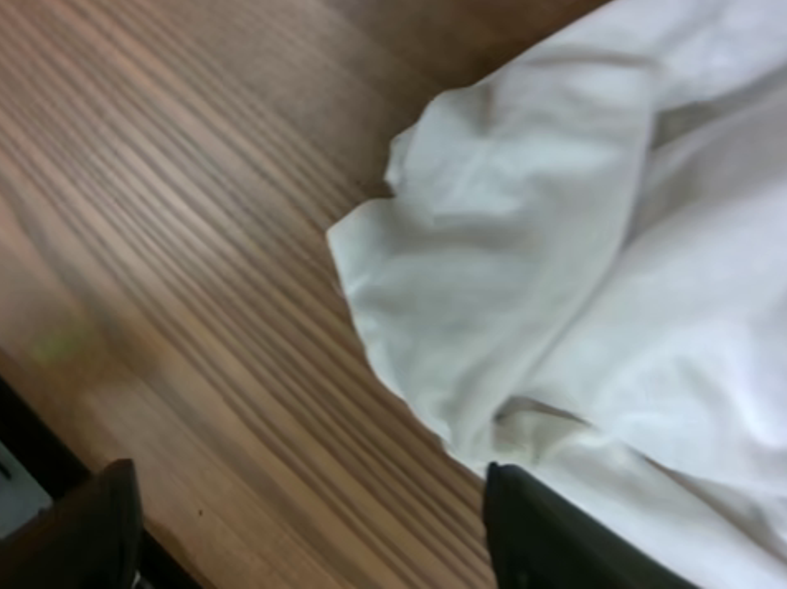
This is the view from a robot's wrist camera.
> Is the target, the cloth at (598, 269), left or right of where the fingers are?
The answer is right.
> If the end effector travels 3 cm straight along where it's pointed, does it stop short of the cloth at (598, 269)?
yep
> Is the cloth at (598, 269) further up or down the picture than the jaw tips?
In the picture, the cloth at (598, 269) appears further up.
